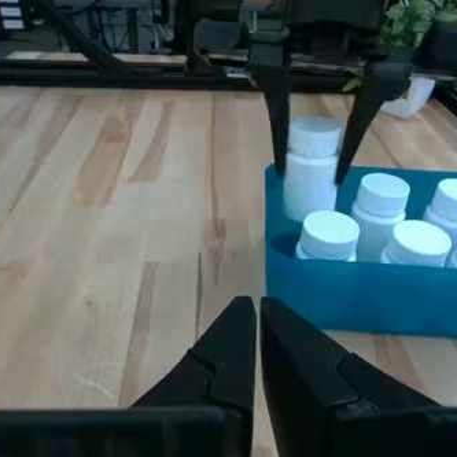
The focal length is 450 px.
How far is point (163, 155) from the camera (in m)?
0.518
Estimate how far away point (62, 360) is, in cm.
28.9
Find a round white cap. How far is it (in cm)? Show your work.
Position in the image: (316, 131)
Edge pixels: (288, 137), (341, 137)
Apparent size = 341 - 288 = 53 px
Physical size ≈ 3.5 cm
Distance = focal length · physical size / apparent size = 450 · 3.5 / 53 = 29.7 cm
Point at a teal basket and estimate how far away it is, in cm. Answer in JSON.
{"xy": [371, 297], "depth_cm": 28.5}
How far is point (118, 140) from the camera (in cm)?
54.7
